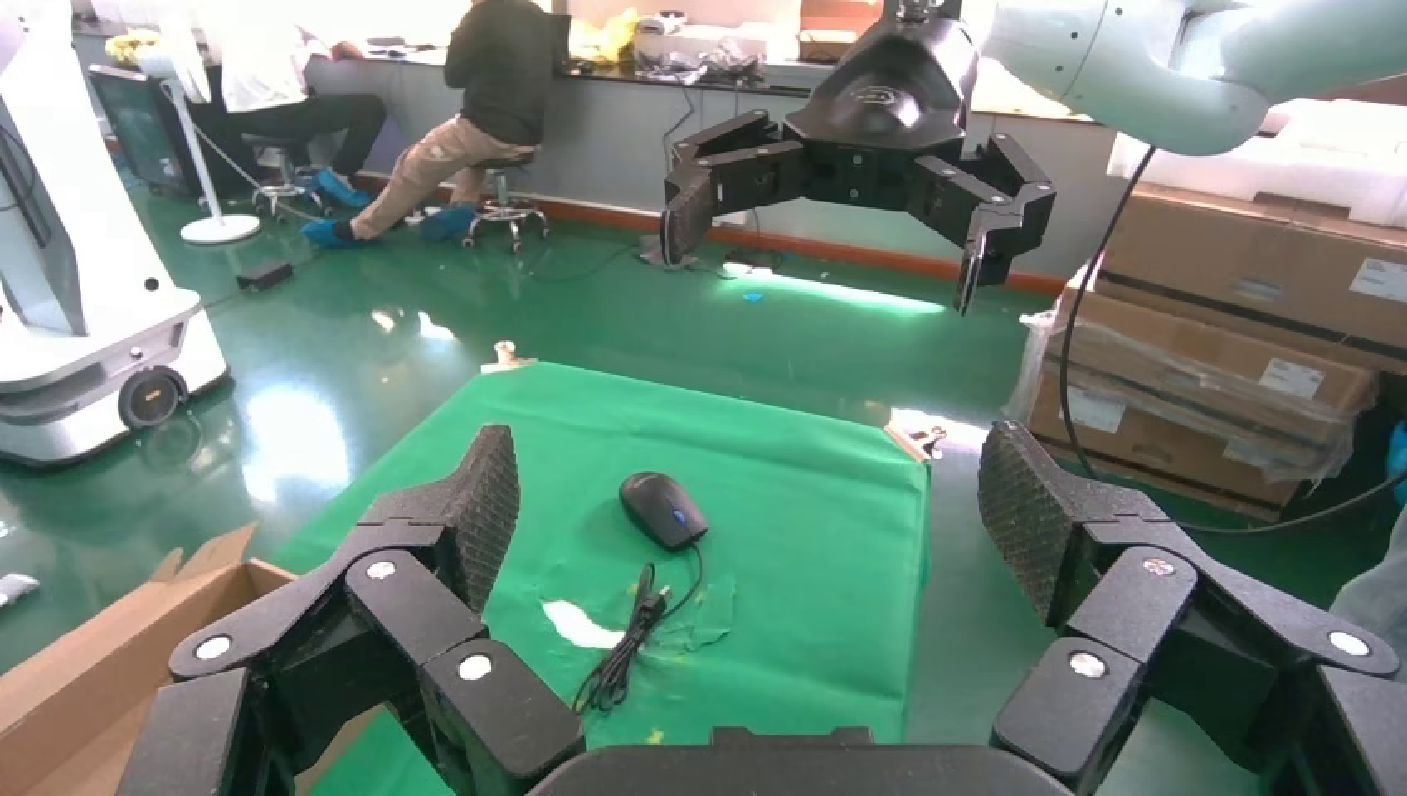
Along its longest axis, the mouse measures 9.7 cm.
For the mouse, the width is 5.9 cm.
